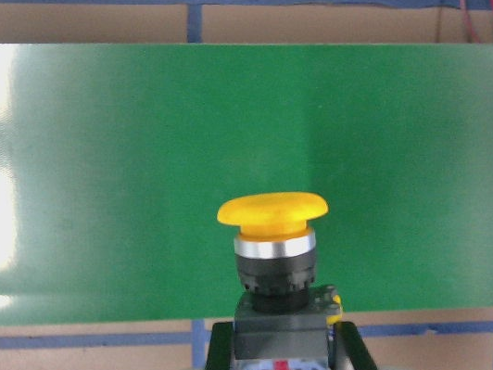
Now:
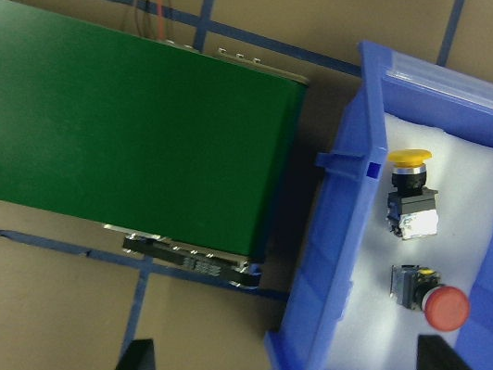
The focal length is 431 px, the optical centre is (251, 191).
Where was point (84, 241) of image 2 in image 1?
[428, 315]
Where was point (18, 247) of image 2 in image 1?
hidden
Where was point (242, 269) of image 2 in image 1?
out of view
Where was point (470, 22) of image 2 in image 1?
out of view
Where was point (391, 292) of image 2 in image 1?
out of view
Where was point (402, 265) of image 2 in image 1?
out of view
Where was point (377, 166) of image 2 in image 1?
out of view
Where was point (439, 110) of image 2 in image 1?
out of view
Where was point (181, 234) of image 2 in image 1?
out of view
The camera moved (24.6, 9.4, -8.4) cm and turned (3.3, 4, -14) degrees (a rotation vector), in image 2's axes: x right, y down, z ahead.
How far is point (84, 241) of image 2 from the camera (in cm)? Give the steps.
In image 1: (428, 315)
Lens distortion: small
Without the rotation = (428, 315) rotated by (-3.3, -4, 14) degrees = (360, 375)
Disparity in x = 360 - 84 = 276 px
Pixels from centre = 360 - 251 = 109 px
Depth = (focal length * move right - pixels from centre * move ahead) / disparity = (431 * 24.6 - 109 * (-8.4)) / 276 = (10602.6 - (-915.6)) / 276 = 11518.2 / 276 = 41.7 cm
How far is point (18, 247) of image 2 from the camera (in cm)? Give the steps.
In image 1: hidden, so can't triangulate
Depth by eye: about 41.2 cm
